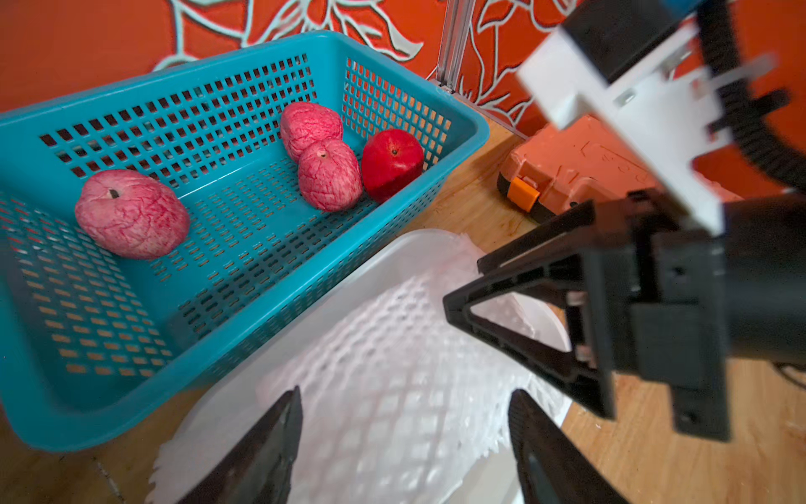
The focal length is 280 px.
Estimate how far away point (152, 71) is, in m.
0.271
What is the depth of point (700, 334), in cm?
9.7
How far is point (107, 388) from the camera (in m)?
0.148
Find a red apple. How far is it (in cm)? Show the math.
Pixel: (393, 149)
Opposite edges: (362, 181), (417, 140)
Span in pixels = √((417 − 362)² + (181 − 140)²) = 69 px
True span ≈ 7.3 cm
Distance = focal length × true span / span in pixels = 280 × 7.3 / 69 = 29.6 cm
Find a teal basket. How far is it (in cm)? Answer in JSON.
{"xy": [119, 331], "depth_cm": 18.9}
